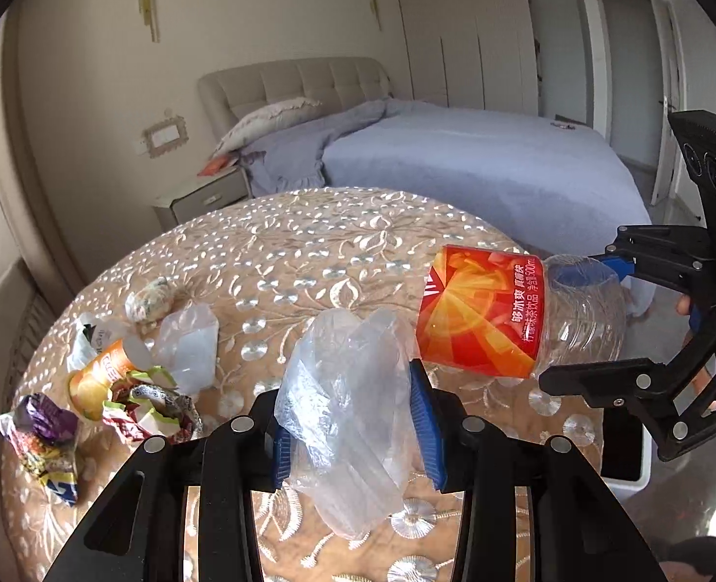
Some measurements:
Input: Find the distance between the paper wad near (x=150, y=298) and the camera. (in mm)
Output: 280 mm
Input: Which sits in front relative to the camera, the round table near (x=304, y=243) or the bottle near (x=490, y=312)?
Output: the bottle
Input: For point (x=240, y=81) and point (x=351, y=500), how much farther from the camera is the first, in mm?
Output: 1377 mm
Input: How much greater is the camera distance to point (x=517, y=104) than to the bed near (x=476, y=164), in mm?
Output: 1573 mm
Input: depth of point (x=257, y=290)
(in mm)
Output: 314 mm
